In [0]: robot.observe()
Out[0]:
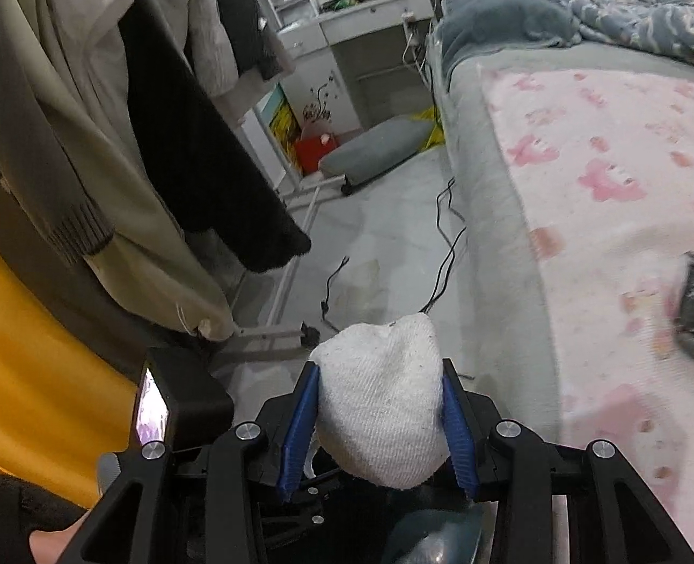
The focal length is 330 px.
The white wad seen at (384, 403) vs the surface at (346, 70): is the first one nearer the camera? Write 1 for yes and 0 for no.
1
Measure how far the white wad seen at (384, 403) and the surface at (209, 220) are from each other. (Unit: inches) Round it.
20 inches
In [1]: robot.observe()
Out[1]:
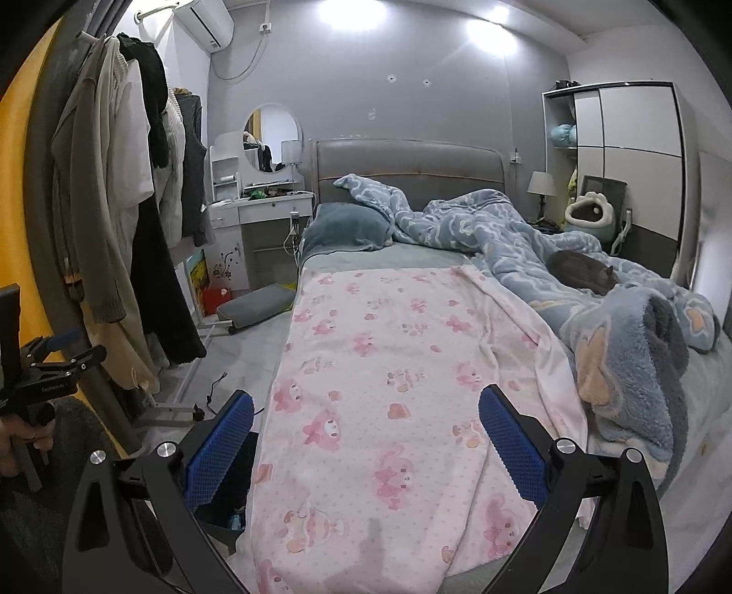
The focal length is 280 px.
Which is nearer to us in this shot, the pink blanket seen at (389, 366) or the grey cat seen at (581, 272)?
the pink blanket
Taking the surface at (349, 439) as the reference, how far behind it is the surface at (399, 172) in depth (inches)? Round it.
58 inches
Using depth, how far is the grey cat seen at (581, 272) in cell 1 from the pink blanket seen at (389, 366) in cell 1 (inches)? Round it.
30 inches
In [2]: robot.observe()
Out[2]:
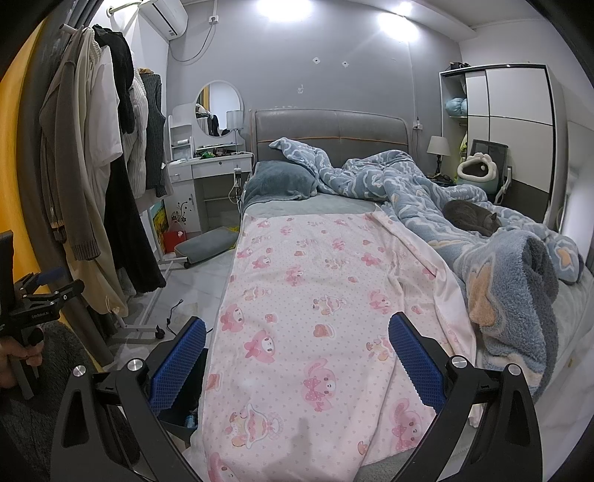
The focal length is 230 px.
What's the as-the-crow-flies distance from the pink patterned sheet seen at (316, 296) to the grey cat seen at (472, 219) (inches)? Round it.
30 inches
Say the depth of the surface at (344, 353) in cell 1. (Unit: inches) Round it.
19 inches
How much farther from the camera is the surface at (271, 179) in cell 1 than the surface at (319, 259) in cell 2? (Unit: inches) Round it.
48 inches
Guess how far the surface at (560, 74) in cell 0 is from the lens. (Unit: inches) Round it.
14 inches
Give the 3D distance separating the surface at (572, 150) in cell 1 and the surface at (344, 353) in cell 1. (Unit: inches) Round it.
112 inches
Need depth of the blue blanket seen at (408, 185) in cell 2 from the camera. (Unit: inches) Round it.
33 inches
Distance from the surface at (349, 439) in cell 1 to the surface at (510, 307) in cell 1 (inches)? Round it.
15 inches
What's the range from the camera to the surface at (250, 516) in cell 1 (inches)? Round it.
8 inches
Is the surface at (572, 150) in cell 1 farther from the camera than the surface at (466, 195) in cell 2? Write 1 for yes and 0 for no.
1
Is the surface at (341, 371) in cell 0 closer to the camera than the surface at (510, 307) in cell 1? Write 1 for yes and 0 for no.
1
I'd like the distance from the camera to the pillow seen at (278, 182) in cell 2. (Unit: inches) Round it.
47 inches
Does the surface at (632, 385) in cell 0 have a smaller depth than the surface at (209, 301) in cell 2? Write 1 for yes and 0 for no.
1
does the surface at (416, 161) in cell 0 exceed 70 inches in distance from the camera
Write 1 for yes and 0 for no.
0
